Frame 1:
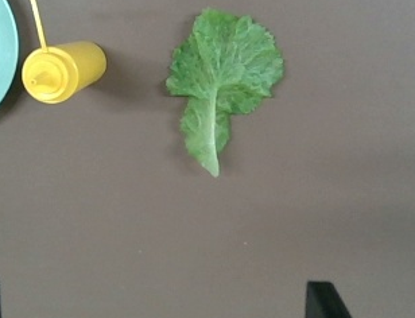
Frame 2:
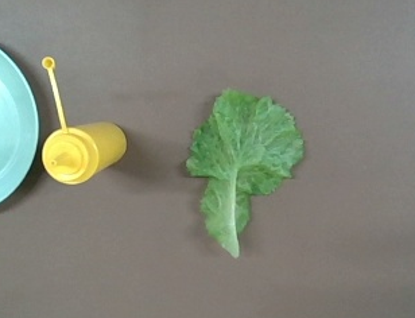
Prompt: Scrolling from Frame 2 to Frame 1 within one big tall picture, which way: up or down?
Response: down

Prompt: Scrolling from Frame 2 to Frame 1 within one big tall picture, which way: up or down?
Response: down

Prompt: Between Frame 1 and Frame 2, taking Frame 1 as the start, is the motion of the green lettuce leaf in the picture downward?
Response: yes

